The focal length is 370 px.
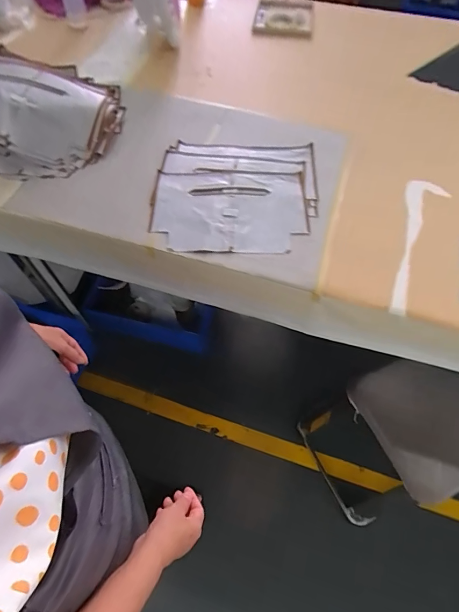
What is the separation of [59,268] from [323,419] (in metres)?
1.00

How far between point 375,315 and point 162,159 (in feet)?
1.97

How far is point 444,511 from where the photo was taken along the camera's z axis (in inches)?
46.66

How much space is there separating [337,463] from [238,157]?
100.6 centimetres

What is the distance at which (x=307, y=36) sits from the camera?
107.3 centimetres

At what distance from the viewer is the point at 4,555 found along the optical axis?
191mm

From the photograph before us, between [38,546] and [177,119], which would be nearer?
[38,546]

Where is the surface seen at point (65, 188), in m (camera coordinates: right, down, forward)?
(-0.378, -0.271, 0.856)

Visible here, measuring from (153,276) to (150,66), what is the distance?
2.453 ft

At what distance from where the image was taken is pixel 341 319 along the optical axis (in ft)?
2.47

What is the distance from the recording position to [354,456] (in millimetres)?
1220

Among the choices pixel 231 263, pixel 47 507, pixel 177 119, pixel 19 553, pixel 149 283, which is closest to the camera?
pixel 19 553

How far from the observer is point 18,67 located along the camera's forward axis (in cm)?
87.2

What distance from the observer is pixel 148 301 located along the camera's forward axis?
1.44m

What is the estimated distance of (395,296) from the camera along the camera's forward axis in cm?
78.9

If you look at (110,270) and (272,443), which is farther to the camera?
(272,443)

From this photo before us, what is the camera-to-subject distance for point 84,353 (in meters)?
1.27

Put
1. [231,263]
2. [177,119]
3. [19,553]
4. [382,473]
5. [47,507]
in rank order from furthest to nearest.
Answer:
[382,473], [177,119], [231,263], [47,507], [19,553]

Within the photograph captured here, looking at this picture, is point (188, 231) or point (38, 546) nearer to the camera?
point (38, 546)

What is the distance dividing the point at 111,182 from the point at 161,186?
0.13m

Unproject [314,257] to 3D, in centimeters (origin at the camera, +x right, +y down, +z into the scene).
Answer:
(17.7, -10.0, 76.8)

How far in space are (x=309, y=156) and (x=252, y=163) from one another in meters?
0.15

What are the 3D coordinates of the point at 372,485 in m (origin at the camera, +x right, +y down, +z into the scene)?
(0.463, 0.581, 1.197)
